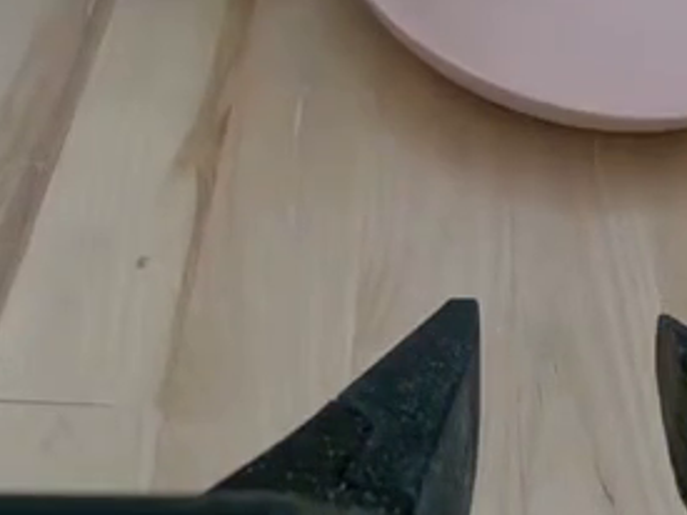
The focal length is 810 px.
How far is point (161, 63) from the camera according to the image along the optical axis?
0.924ft

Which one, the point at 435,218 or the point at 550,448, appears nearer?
the point at 550,448

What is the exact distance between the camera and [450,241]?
0.247 metres

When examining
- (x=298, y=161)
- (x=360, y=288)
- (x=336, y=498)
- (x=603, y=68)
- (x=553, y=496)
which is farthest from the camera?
(x=603, y=68)

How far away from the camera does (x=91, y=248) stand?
9.60 inches

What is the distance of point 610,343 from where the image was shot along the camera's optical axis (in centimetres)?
23.0

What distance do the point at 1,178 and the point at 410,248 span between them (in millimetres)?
122

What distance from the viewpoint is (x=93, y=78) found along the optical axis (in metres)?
0.278

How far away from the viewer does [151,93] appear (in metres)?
0.275

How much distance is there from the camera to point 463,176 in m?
0.260

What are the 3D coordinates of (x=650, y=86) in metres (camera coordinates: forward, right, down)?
(0.283, 0.113, -0.063)

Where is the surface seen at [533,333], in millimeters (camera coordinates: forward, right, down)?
(231, 55, 22)

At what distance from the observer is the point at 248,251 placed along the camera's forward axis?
244mm

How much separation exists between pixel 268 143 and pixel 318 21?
0.197 feet

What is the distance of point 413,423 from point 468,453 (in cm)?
2.1

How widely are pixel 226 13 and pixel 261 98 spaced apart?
0.043m

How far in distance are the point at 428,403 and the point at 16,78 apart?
240mm

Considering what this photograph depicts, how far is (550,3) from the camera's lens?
1.001 ft

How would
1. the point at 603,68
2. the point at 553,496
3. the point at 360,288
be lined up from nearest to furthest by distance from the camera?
the point at 553,496, the point at 360,288, the point at 603,68

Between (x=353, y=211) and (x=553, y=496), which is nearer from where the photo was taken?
(x=553, y=496)

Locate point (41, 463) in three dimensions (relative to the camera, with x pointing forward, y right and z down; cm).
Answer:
(21.3, -7.1, 4.9)

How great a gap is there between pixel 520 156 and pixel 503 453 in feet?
0.330

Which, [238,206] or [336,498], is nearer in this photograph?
[336,498]
